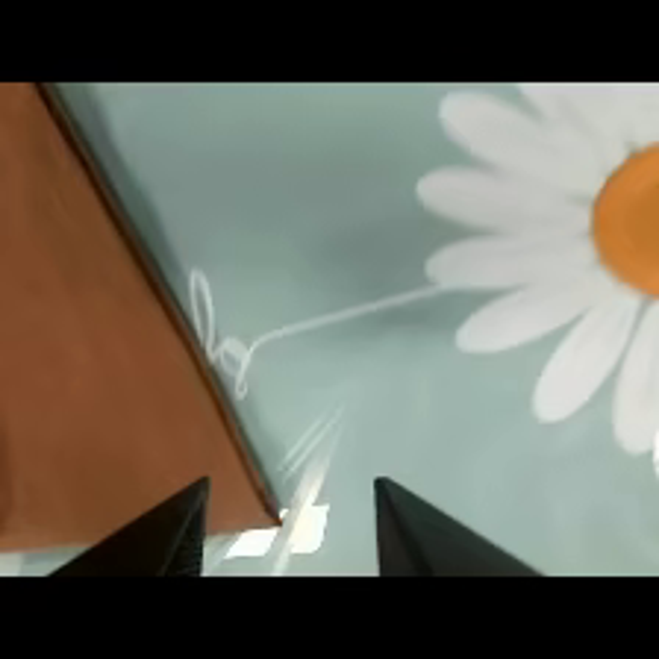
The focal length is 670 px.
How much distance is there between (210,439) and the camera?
26.0cm

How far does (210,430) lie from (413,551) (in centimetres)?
11.7

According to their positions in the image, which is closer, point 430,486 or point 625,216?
point 625,216

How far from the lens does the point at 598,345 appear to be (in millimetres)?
182

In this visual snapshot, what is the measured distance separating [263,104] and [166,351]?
97mm

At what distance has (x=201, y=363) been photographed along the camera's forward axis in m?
0.245

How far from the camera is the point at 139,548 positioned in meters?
0.142

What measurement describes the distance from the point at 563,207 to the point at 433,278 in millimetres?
39

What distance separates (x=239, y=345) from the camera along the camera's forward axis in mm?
235

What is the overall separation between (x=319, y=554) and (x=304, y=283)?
11.0 cm

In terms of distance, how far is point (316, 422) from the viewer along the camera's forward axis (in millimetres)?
235

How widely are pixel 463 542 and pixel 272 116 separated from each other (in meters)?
0.128

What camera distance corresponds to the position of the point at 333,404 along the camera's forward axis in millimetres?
229

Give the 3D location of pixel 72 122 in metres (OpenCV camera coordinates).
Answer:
(-0.071, -0.081, 0.224)

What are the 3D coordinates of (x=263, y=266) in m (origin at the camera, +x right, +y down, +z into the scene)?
(-0.007, -0.032, 0.218)

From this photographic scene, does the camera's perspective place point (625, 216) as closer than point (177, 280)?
Yes

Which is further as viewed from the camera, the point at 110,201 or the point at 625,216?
the point at 110,201

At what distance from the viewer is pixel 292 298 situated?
21.8cm

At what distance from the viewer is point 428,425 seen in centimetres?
21.7

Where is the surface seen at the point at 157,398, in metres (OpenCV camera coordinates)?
(-0.050, 0.013, 0.262)

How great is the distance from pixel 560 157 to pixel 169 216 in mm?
121
